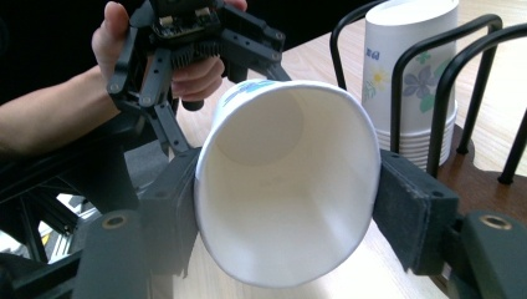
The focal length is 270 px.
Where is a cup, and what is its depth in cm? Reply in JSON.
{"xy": [287, 170], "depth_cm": 15.6}
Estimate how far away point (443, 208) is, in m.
0.07
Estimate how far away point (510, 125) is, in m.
0.25
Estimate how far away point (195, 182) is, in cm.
7.8
